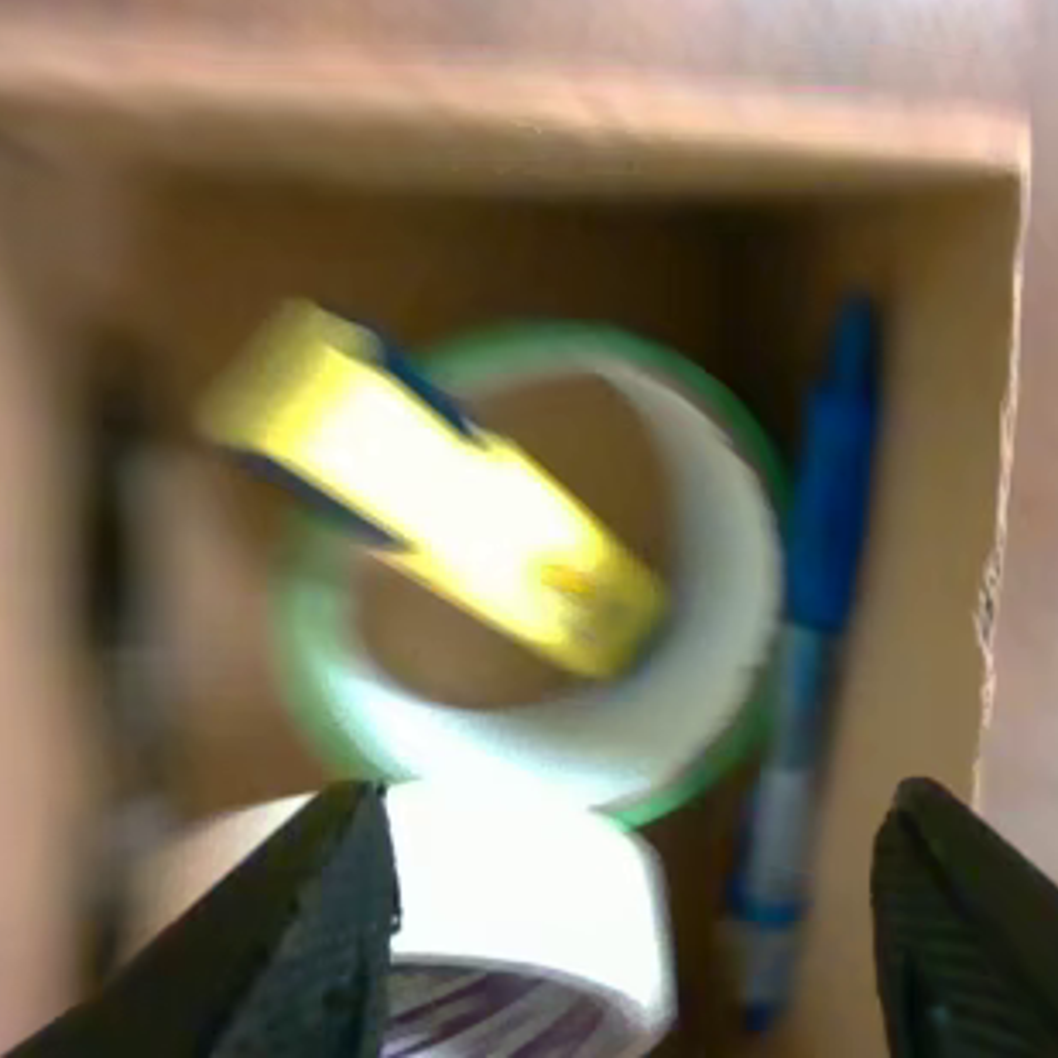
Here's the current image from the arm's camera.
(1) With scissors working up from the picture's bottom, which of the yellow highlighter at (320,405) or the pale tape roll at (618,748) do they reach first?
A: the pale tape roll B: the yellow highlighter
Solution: A
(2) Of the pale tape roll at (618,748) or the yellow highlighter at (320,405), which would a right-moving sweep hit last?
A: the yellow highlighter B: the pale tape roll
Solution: B
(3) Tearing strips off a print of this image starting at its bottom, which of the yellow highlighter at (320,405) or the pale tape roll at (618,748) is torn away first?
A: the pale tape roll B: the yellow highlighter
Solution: A
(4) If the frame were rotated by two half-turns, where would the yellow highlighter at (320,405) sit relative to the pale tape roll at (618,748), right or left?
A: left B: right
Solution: A
